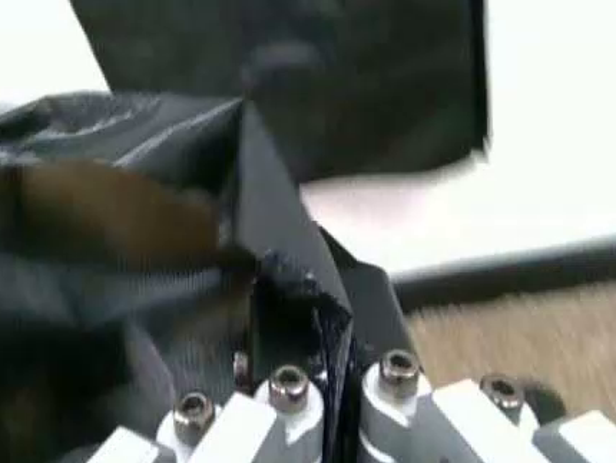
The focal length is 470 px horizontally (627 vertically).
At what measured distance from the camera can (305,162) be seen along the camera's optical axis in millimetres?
428

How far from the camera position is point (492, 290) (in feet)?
1.846

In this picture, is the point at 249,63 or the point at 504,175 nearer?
the point at 249,63

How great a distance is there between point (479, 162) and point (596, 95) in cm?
10.6

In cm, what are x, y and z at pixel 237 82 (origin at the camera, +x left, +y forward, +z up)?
(6.1, 39.1, 9.4)

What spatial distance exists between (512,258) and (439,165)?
13.9 cm

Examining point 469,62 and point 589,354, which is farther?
point 589,354

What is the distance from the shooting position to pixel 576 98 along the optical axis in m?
0.454

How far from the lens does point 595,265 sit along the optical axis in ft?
1.776

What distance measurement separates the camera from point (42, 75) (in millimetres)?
462

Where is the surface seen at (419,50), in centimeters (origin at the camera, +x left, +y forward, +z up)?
(-8.1, 36.0, 10.1)

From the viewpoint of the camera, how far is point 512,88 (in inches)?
17.75

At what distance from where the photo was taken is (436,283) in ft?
1.860

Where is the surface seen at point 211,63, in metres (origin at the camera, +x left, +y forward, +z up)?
(0.082, 0.386, 0.105)

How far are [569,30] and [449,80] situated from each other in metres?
0.130

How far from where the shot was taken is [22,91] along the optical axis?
47.3 cm

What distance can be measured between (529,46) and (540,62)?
0.017 m

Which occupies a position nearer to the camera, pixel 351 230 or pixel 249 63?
pixel 249 63

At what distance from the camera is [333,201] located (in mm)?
531

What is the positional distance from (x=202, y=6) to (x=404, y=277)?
1.095ft

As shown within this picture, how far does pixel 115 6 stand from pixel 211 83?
0.089 meters
